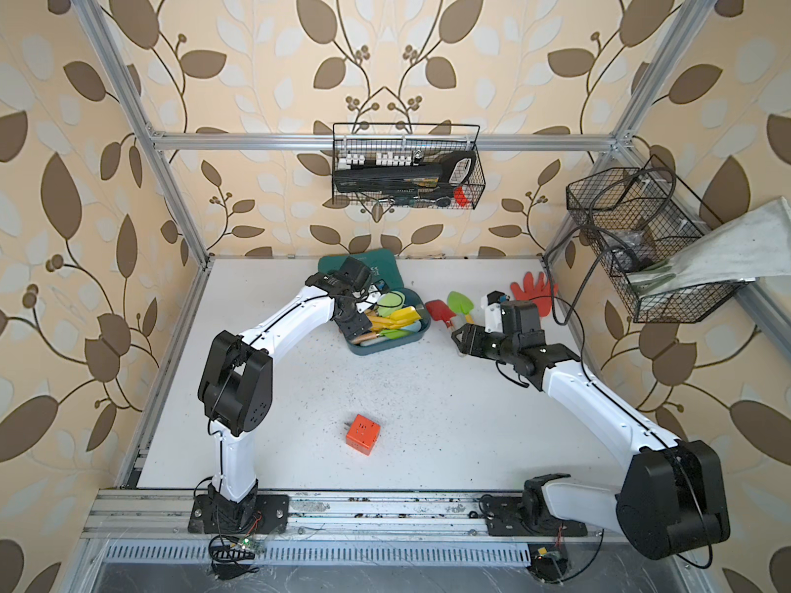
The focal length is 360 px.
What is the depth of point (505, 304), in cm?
69.2
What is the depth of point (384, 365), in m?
0.981
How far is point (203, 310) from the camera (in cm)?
112.1
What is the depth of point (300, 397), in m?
0.932
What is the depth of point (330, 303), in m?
0.635
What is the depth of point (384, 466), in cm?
82.0
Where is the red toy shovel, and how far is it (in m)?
(437, 309), 1.088 m
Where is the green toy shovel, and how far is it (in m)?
(461, 304), 1.080 m
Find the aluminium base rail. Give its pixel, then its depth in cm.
(361, 512), 76.5 cm
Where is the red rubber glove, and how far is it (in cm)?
(531, 291), 114.1 cm
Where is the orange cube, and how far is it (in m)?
(363, 434), 0.808 m
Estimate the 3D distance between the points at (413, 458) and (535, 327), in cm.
41.0
